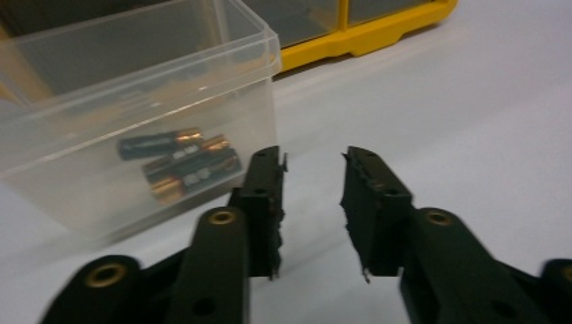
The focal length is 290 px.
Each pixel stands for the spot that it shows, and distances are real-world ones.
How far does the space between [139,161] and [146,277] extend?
3.14 inches

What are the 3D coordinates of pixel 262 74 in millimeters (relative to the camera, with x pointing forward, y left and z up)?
(124, 10, 37)

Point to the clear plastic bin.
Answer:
[136,128]

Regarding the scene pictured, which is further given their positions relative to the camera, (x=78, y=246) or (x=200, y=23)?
(x=200, y=23)

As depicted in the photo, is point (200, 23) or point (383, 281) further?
point (200, 23)

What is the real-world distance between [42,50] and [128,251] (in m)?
0.137

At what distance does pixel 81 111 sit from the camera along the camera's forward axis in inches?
3.96

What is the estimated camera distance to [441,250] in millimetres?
60

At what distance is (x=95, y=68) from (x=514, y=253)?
0.906 ft

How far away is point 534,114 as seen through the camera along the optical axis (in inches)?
8.40

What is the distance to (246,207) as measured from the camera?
0.077 m

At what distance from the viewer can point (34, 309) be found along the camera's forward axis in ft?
0.476

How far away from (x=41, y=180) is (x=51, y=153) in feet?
0.053

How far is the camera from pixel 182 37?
214 millimetres

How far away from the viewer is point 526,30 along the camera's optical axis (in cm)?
29.9

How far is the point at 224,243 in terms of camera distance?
64mm

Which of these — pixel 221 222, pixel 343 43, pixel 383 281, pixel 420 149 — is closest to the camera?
pixel 221 222

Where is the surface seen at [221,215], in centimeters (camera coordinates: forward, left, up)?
(7.4, 1.6, -1.3)
